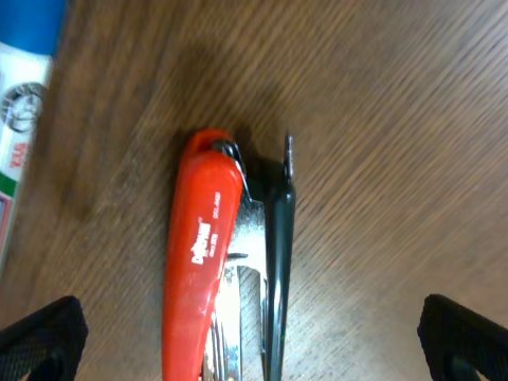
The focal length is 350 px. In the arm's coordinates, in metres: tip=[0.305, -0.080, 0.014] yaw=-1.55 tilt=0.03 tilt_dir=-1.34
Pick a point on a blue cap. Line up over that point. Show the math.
Blue cap: pixel (21, 22)
Spot straight below the gripper: (252, 288)
Error right in the image ~ -0.050 m
Error up in the image ~ 0.072 m
Image right, in the arm's axes = (cos(yaw), sin(yaw)) = (cos(-1.55), sin(-1.55)) = (0.021, -1.000)
Image up, in the arm's axes = (-sin(yaw), cos(yaw)) = (1.000, 0.021)
Move = error right * image right + error up * image up = -0.050 * (0.021, -1.000) + 0.072 * (1.000, 0.021) = (0.071, 0.052) m
New position = tip + move = (0.305, -0.080) + (0.071, 0.052) = (0.376, -0.028) m
Length of the move = sqrt(0.071**2 + 0.052**2) = 0.088 m
Lined up before the move (within 0.02 m)? 0.088 >= 0.02, so no
